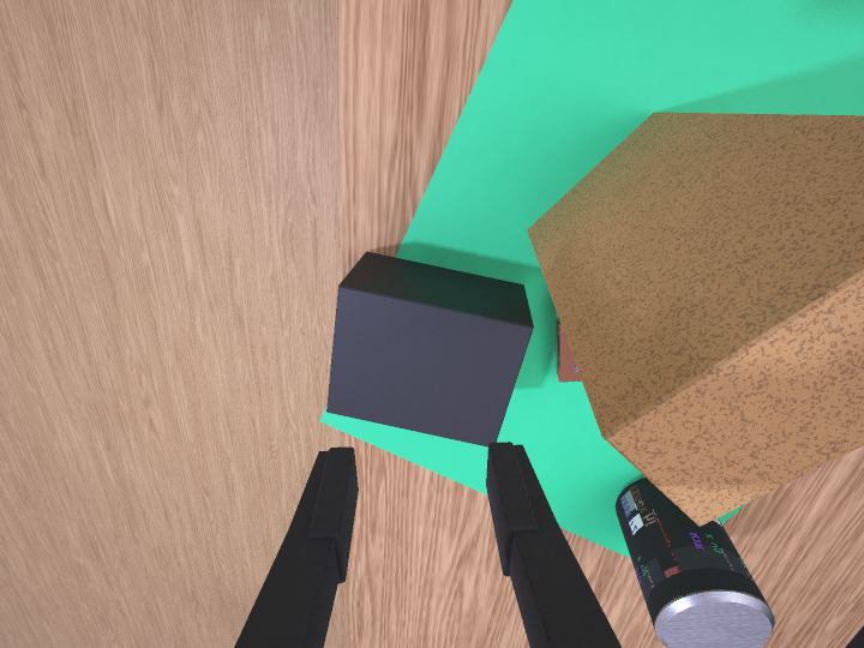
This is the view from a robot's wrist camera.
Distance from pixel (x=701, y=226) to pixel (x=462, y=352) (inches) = 5.9
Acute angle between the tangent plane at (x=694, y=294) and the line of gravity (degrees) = 0
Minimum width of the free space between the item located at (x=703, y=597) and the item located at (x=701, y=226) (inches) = 7.8
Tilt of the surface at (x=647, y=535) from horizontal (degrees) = 90
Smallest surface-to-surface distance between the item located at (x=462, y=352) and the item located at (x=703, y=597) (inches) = 5.9
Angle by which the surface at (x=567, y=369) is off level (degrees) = 0
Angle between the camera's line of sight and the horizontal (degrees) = 63
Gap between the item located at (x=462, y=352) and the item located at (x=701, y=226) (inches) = 1.1
